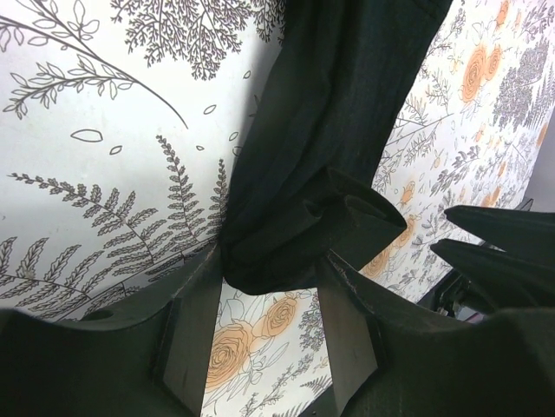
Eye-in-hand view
Give the straight-line distance between the dark fabric at pixel <348, 64> and the tool tip.
Answer: 9.0 cm.
